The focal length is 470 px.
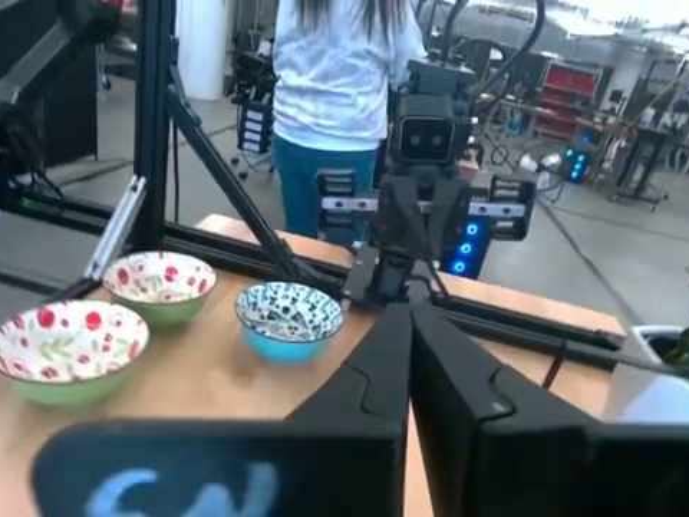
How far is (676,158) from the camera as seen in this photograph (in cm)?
409.4

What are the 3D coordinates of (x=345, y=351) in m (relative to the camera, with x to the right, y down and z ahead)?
(0.001, 0.113, 0.577)

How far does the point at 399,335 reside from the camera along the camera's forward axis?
8.9 cm

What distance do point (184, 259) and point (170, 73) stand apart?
0.24m

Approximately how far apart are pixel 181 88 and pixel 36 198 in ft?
1.10

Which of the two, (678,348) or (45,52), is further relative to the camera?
(45,52)

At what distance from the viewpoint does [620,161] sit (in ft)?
13.82

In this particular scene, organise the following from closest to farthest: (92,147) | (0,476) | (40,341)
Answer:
(0,476) < (40,341) < (92,147)

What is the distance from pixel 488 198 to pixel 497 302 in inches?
16.71

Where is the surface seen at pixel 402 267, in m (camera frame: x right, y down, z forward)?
(0.082, 0.013, 0.660)

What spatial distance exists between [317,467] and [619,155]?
16.235ft

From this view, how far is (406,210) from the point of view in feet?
1.24

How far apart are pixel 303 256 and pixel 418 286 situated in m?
0.21

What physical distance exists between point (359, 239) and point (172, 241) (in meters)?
0.40

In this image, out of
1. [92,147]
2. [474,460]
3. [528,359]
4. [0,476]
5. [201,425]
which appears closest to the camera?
[201,425]

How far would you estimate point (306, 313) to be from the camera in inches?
23.03

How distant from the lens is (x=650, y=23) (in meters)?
3.82

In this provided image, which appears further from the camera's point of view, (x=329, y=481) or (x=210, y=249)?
(x=210, y=249)

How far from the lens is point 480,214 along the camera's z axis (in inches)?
16.04

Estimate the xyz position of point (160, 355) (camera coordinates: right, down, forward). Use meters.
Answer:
(-0.194, 0.102, 0.506)

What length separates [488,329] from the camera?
66.8 centimetres

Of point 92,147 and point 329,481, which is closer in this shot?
point 329,481

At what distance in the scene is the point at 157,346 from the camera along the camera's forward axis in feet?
1.71
